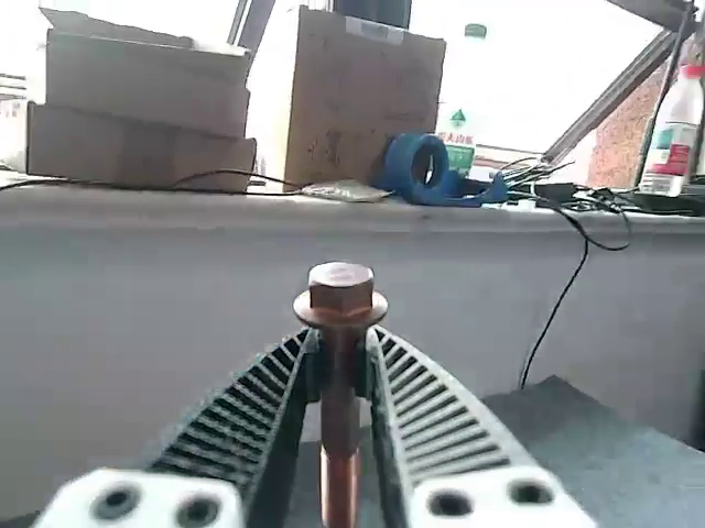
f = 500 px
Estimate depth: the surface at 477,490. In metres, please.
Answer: ~0.070 metres
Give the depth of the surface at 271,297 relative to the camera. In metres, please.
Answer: ~0.491 metres
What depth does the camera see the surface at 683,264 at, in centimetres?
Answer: ~88.6 centimetres
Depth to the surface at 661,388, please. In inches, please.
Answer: ~38.2 inches
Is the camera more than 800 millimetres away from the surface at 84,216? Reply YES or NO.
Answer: NO
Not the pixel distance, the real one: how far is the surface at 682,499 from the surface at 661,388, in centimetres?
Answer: ~52.2 centimetres
